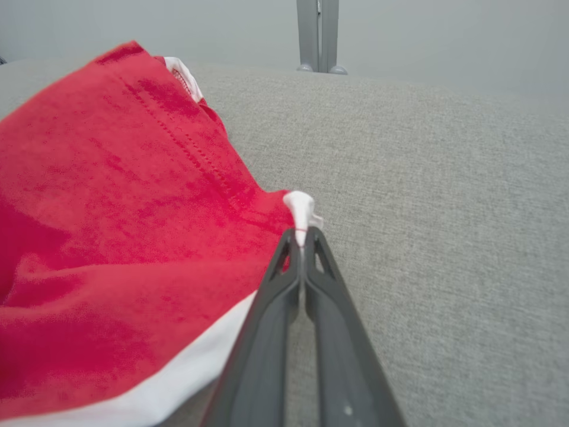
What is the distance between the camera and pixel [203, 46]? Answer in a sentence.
Pixel [203, 46] lies at roughly 25.7 in from the camera.

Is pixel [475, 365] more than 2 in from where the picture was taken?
yes

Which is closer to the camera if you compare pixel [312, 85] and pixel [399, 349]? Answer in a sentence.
In this photo, of pixel [312, 85] and pixel [399, 349], the one closer to the camera is pixel [399, 349].

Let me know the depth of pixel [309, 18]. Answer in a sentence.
Relative to the camera, pixel [309, 18] sits at a depth of 21.2 in.

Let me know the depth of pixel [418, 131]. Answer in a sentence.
The distance from the camera to pixel [418, 131] is 8.3 in.

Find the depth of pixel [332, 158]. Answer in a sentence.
From the lens, pixel [332, 158] is about 7.7 in away.

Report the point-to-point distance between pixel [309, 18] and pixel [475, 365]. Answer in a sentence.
The estimated distance from pixel [475, 365] to pixel [309, 18] is 23.7 in.

